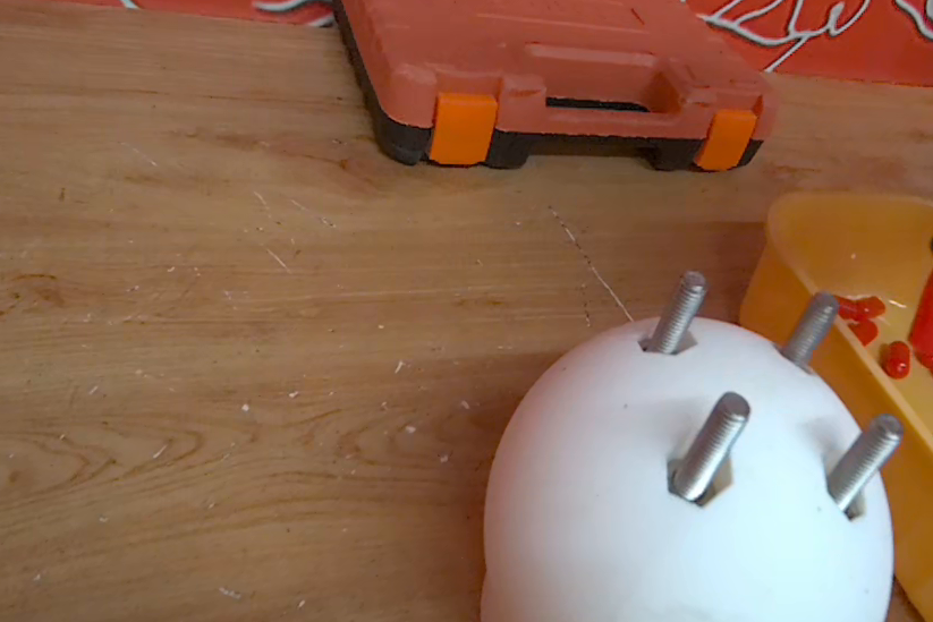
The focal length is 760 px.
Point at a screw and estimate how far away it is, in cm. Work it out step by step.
Pixel: (730, 416)
Edge pixels: (679, 495), (741, 396)
Size in the image = √((741 − 679)² + (495 − 396)²) = 117 px
True size ≈ 2.6 cm
Distance from the camera = focal length × true size ÷ size in the image = 760 × 2.6 ÷ 117 = 16.9 cm
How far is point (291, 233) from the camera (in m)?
0.370
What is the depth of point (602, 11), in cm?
53.1
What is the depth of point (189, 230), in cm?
35.3
